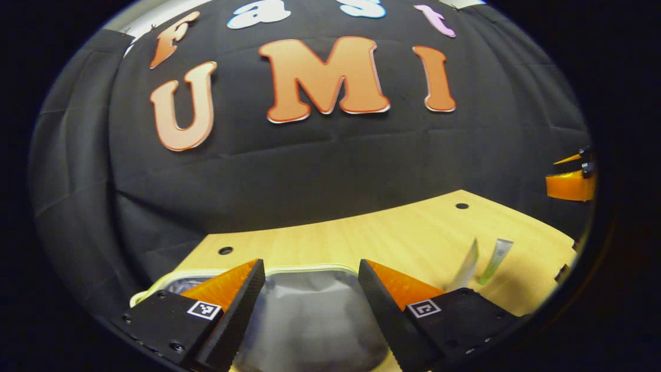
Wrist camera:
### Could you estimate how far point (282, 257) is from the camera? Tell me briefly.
18.8in from the camera.

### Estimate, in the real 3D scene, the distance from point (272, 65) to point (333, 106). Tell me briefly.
9.3in

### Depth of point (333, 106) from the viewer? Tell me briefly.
19.8in from the camera.

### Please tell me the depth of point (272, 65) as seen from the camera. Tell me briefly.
Estimated at 16.7in.

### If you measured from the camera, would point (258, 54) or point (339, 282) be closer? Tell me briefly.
Point (339, 282), it seems.

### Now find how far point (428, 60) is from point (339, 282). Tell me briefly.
Best guess: 32.3in.

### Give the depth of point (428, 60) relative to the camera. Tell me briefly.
About 18.2in from the camera.

